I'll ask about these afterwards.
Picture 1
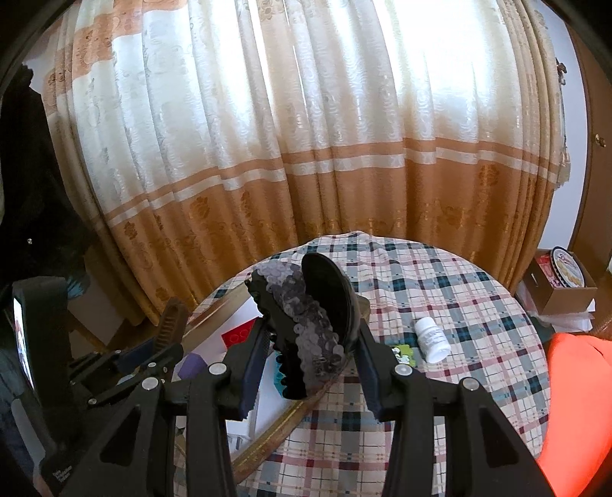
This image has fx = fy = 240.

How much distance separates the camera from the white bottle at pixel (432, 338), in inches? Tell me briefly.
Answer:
That's 10 inches.
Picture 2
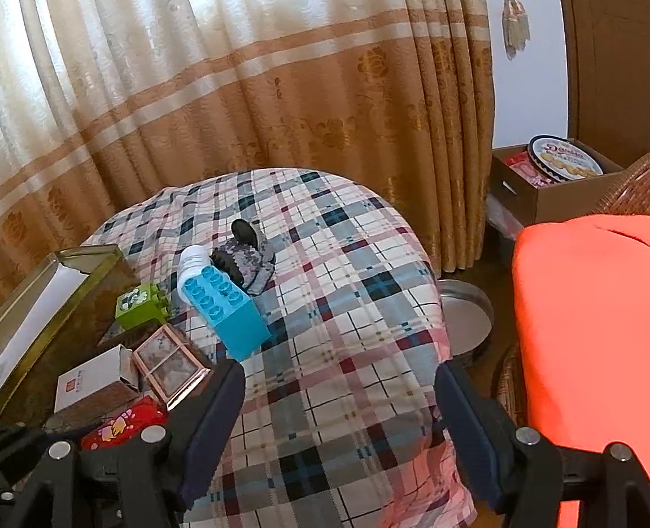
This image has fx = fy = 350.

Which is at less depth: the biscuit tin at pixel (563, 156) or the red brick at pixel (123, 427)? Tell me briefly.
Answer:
The red brick.
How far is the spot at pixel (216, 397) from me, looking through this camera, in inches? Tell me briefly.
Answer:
Estimated at 4 inches.
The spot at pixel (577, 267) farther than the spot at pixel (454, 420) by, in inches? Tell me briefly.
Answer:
9 inches.
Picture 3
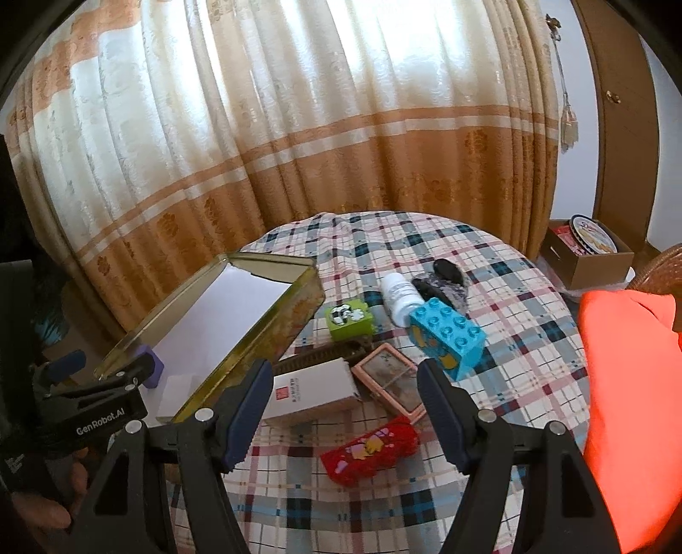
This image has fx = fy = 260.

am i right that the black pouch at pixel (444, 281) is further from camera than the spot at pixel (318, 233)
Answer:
nope
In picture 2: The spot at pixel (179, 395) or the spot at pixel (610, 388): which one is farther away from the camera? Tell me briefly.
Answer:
The spot at pixel (610, 388) is the farther one.
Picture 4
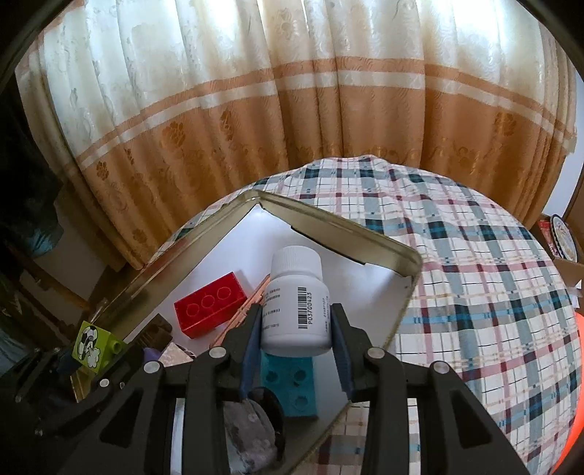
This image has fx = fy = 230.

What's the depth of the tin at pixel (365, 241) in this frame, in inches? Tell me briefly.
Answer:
I'd estimate 7 inches.
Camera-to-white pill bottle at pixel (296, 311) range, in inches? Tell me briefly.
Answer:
4 inches or so.
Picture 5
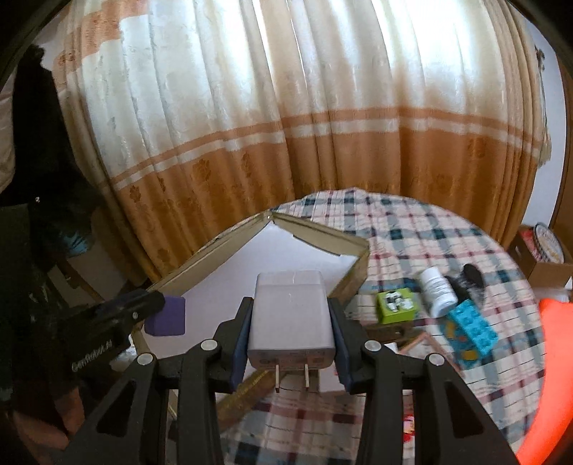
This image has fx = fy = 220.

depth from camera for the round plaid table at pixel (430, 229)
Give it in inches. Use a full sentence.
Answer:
The camera is 13 inches from the round plaid table at pixel (430, 229).
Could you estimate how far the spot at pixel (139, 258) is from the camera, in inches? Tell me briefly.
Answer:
41 inches from the camera.
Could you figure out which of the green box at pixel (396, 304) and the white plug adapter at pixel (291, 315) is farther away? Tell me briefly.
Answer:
The green box is the more distant one.
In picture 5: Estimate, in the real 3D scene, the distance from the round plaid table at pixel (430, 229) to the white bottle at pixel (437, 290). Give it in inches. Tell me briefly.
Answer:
It comes to 6 inches.
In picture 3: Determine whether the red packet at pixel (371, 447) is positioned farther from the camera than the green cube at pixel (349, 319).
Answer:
nope
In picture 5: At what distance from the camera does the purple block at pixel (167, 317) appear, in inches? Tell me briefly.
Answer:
That's 7 inches.
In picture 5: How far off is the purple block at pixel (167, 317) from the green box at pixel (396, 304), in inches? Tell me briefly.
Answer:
roughly 9 inches
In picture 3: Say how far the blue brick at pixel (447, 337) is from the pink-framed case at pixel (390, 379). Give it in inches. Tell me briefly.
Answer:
Estimated: 2 inches.
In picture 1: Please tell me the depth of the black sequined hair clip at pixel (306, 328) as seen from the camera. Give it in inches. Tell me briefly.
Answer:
Roughly 4 inches from the viewpoint.
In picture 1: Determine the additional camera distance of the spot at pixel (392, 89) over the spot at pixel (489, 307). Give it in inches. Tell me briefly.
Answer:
Roughly 5 inches farther from the camera.
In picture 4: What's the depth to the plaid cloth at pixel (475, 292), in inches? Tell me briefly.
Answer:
Maybe 7 inches.
